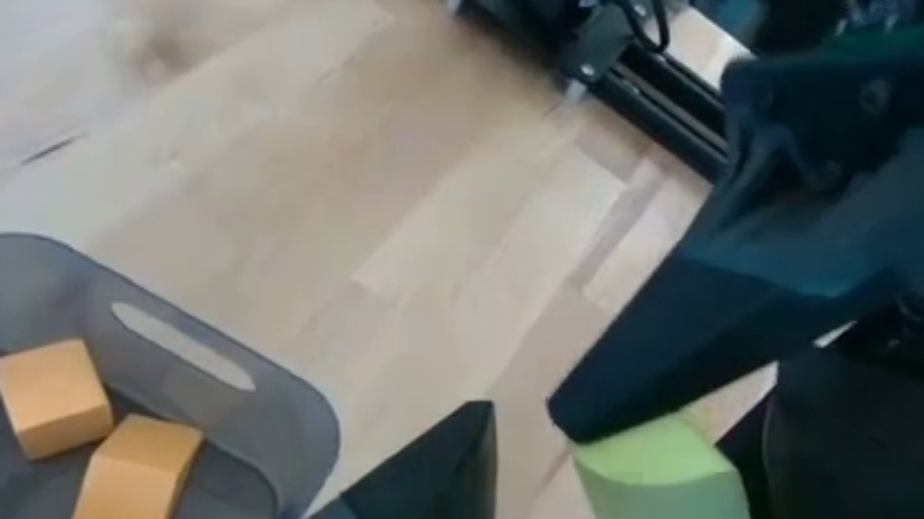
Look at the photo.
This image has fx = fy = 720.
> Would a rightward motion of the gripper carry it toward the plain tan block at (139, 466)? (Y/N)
N
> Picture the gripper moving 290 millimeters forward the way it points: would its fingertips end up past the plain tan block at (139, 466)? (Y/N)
Y
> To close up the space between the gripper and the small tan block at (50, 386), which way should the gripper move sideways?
left
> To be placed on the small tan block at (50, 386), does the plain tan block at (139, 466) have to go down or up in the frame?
up
